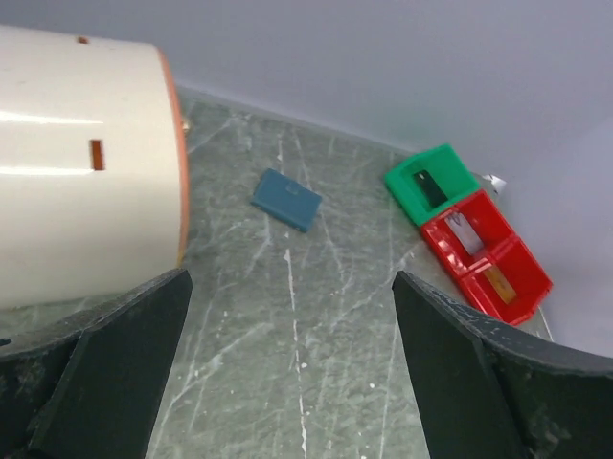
The distance between the lens and pixel (90, 46) is 28 cm.
From the lens, pixel (15, 313) is about 40 cm away.
The distance from the camera to pixel (136, 34) is 57 cm.
Pixel (453, 178) appears at a camera distance of 82 cm.
